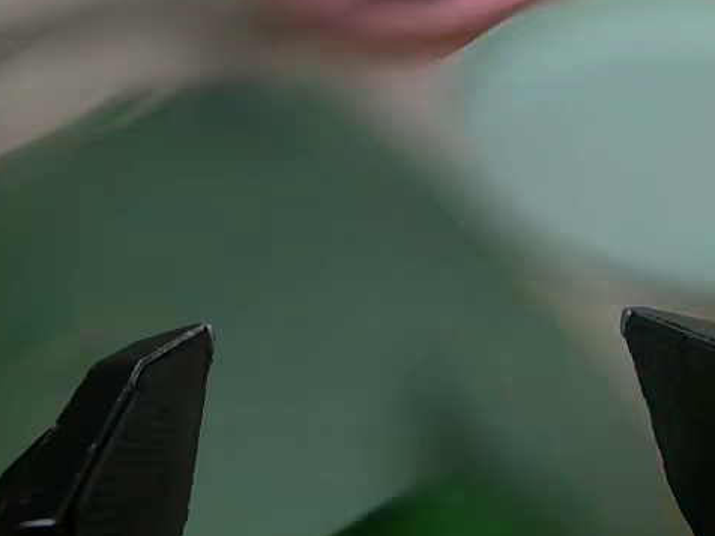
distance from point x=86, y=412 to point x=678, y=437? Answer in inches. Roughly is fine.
3 in.
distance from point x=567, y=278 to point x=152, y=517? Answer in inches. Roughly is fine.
7 in.
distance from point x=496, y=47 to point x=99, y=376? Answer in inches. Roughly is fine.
10 in.
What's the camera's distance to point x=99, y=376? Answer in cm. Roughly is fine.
7 cm.
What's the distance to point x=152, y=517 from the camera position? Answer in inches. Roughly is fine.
3 in.
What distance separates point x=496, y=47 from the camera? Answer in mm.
289 mm.
